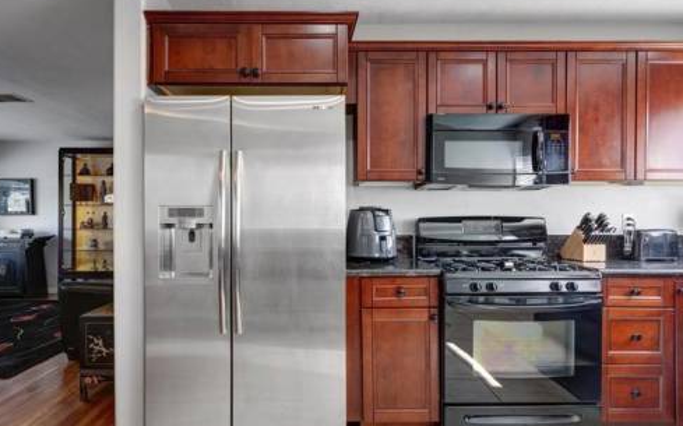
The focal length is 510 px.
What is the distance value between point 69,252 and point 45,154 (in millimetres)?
2882

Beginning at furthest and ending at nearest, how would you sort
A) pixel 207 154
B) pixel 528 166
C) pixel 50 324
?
pixel 50 324, pixel 528 166, pixel 207 154

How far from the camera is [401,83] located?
3034 millimetres

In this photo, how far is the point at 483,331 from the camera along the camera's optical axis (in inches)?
104

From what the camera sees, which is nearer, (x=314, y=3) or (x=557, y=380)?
(x=557, y=380)

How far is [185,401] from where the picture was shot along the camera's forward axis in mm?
2497

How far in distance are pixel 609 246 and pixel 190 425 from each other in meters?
2.76

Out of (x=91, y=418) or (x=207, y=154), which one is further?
(x=91, y=418)

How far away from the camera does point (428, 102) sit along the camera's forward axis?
3.03 meters

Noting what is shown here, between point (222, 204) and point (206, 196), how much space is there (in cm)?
10

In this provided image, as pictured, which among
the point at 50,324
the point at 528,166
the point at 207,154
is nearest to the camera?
the point at 207,154

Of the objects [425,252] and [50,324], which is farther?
[50,324]

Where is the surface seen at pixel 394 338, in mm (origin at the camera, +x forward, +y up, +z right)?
(2682, -673, 283)

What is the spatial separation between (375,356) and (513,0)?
2222mm

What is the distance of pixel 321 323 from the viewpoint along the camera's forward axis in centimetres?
252

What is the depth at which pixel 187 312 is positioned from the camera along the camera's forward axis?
2513mm

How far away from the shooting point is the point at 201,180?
2542 millimetres

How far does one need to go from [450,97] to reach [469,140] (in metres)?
0.28

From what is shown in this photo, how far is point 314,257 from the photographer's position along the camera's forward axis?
2.54 m

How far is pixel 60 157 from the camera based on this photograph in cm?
530

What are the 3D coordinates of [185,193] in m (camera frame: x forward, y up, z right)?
(2.54, 0.09, -0.77)

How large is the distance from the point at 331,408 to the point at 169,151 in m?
1.51

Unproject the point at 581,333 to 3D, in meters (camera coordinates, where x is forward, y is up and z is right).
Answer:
(2.65, -0.64, 1.27)
